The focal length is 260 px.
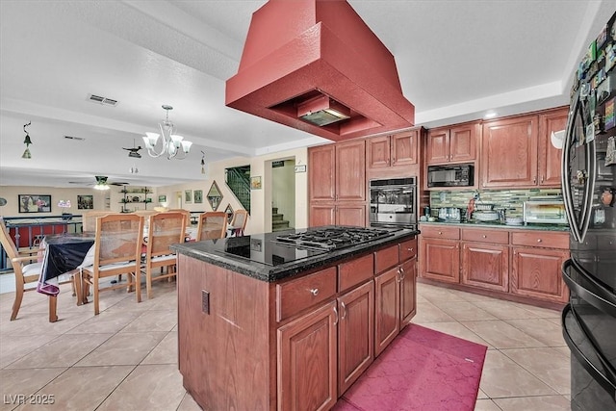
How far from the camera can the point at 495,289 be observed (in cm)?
306

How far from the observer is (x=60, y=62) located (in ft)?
7.45

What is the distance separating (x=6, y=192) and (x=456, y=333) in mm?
16806

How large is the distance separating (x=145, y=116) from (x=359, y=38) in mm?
3474

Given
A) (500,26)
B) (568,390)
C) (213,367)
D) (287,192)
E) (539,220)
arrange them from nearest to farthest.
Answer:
1. (213,367)
2. (568,390)
3. (500,26)
4. (539,220)
5. (287,192)

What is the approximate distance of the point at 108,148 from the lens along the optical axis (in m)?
5.74

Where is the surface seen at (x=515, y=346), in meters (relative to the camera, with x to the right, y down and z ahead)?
(1.66, 1.13, 2.08)

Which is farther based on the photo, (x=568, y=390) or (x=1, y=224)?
(x=1, y=224)

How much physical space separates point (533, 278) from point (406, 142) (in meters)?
2.18

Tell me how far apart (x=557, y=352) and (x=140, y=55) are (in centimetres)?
409

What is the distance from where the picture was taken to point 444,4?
5.40 feet

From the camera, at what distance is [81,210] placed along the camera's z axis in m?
13.5

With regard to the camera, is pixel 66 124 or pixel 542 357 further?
pixel 66 124

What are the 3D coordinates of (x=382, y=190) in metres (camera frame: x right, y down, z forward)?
(1.13, -0.23, 3.92)

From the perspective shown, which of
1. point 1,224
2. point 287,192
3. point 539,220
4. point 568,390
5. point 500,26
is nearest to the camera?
point 568,390

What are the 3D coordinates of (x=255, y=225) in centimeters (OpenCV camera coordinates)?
(-125, 48, 620)

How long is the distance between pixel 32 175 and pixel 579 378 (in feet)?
37.5

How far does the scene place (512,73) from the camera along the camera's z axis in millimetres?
2498

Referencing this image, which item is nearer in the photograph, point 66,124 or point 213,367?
point 213,367

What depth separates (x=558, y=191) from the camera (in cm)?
304

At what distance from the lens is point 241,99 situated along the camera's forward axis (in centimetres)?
134

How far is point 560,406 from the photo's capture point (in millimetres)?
1459

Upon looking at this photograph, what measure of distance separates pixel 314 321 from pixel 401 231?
1354mm
